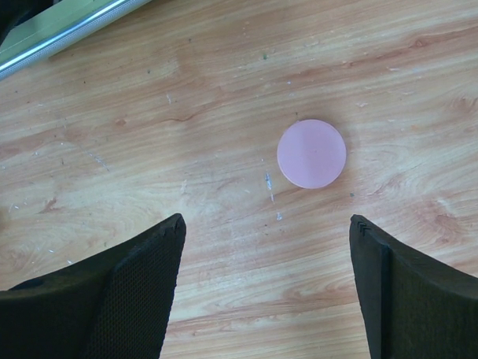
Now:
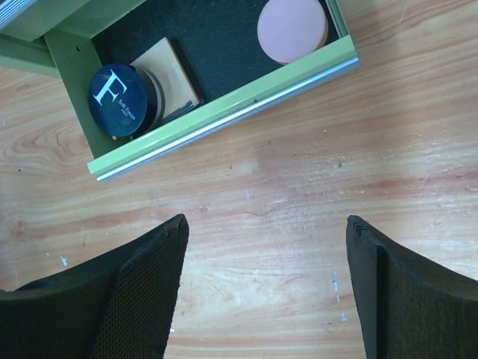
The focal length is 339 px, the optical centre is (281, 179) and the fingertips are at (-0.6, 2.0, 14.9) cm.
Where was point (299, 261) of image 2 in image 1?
[229, 165]
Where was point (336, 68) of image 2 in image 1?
out of view
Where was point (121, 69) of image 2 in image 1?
out of view
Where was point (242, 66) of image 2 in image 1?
out of view
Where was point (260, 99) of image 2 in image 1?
out of view
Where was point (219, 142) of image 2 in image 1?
[133, 45]
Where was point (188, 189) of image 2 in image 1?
[100, 102]
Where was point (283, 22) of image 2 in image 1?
out of view
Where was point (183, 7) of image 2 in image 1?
out of view
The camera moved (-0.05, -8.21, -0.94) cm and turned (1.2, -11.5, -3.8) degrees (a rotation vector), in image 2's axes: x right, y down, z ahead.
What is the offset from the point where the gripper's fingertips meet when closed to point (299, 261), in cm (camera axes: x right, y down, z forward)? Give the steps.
Match in image 1: (229, 165)
Lens distortion: small
With the camera's turn undone = (229, 165) rotated by (-1.2, 11.5, 3.8) degrees = (298, 171)
Disparity in y = 171 - 261 = -90 px
Pixels from centre = 171 - 179 = -8 px
Depth = (focal length * move down - pixels from centre * move ahead) / disparity = (339 * (-8.21) - (-8) * (-0.94)) / (-90) = (-2783.19 - 7.52) / (-90) = -2790.71 / (-90) = 31.0 cm
Right of the camera = (x - centre x) * depth / focal length = (299 - 281) * 31.0 / 339 = 1.6 cm
Down from the camera = (y - centre y) * depth / focal length = (261 - 179) * 31.0 / 339 = 7.5 cm
From the fingertips = (right, down, depth) - fingertips = (1.6, 7.5, 31.0) - (-0.6, 2.0, 14.9) = (2.2, 5.5, 16.1) cm
Between the fingers? no
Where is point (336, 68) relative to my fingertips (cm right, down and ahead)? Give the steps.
Match in image 1: out of view, so can't triangulate
Depth by eye ≈ 22.2 cm
Right of the camera = (x - centre x) * depth / focal length = (336 - 281) * 22.2 / 339 = 3.6 cm
Down from the camera = (y - centre y) * depth / focal length = (68 - 179) * 22.2 / 339 = -7.3 cm
From the fingertips = (right, down, depth) - fingertips = (3.6, -7.3, 22.2) - (-0.6, 2.0, 14.9) = (4.2, -9.3, 7.3) cm
Between the fingers? no
